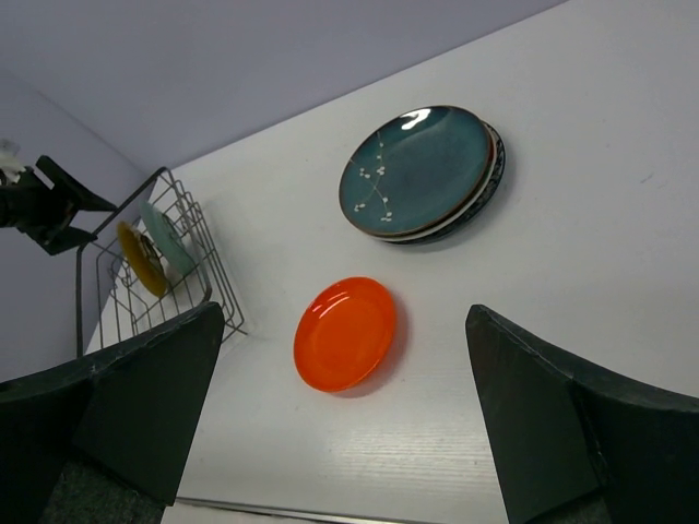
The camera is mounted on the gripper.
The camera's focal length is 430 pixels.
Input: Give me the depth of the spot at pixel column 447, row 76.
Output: About 70 centimetres from the camera.
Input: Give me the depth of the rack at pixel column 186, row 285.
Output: About 78 centimetres from the camera.
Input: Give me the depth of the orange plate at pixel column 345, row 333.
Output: About 54 centimetres from the camera.
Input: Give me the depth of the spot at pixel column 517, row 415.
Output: About 10 centimetres from the camera.
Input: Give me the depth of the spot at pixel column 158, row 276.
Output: About 75 centimetres from the camera.
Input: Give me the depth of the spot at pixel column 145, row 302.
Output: About 83 centimetres from the camera.
